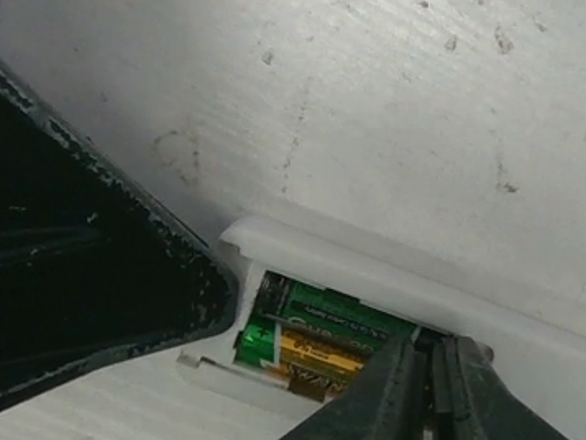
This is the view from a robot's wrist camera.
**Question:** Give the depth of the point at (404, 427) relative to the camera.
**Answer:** It's 10.6 cm away.

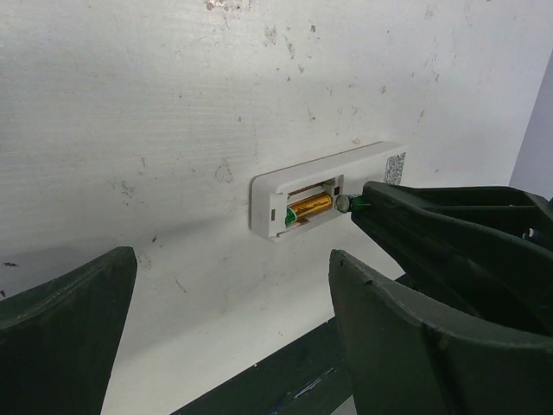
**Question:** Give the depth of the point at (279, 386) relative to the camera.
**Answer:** It's 30.3 cm away.

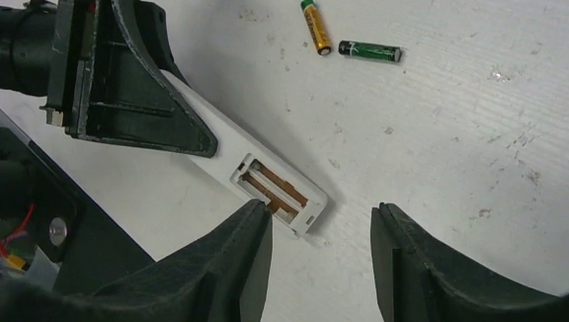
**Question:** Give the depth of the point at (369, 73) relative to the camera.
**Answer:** It's 28.5 cm away.

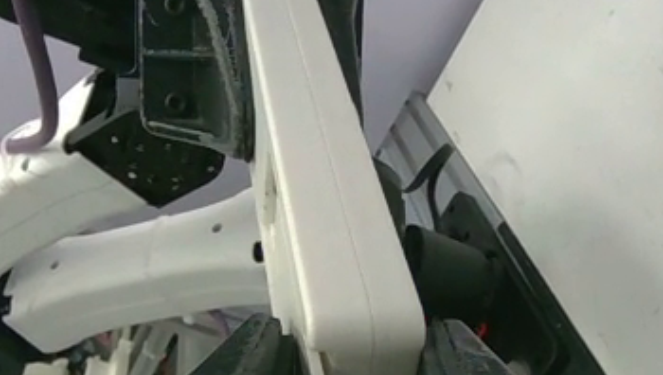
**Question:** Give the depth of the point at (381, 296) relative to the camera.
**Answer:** It's 13.0 cm away.

